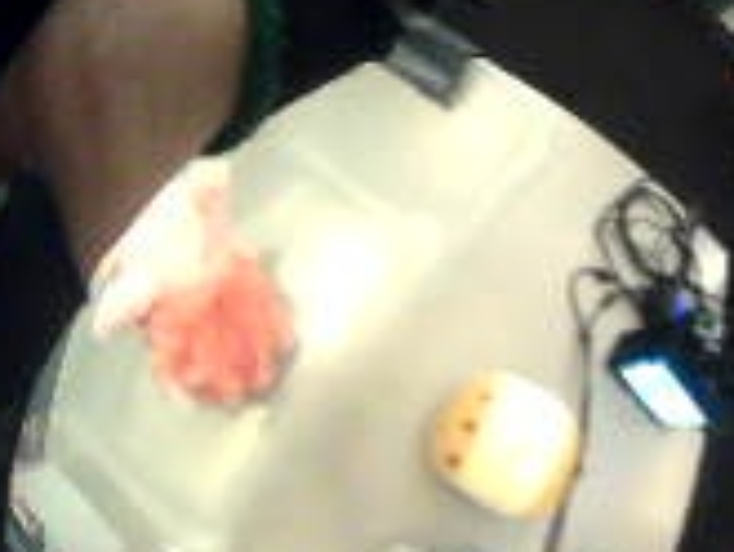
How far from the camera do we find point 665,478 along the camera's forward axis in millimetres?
253

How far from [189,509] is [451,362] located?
280mm

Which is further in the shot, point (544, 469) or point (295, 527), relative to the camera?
point (295, 527)

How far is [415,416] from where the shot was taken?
0.936 feet

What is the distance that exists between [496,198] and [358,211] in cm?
15.2

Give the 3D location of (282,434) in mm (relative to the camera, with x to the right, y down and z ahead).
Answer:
(-80, 132, 275)

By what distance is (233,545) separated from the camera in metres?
0.232

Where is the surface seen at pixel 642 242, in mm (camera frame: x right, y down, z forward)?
(350, -69, 356)

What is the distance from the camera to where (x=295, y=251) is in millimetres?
330

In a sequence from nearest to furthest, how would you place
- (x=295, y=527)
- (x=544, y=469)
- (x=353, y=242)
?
(x=544, y=469), (x=295, y=527), (x=353, y=242)

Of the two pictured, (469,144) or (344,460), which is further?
(469,144)

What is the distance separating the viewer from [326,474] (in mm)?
265

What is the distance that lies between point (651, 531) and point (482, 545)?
0.243 metres

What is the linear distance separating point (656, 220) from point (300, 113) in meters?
0.481

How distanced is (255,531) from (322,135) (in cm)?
40.0

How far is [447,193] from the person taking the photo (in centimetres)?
36.5

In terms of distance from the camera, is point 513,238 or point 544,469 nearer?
point 544,469

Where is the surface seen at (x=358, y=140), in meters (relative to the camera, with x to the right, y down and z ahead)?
(-0.014, -0.151, 0.379)

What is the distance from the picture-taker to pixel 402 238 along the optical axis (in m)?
0.343

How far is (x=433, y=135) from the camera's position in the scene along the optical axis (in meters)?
0.392

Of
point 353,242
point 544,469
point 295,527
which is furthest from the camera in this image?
point 353,242

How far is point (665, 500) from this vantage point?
242 millimetres

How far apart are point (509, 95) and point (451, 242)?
0.254 metres
